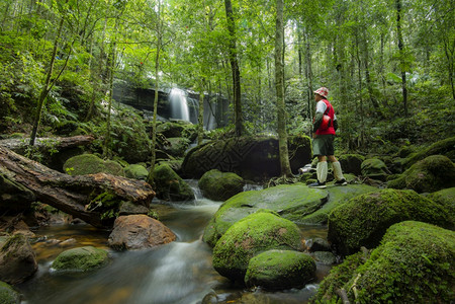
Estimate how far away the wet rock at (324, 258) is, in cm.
353.5
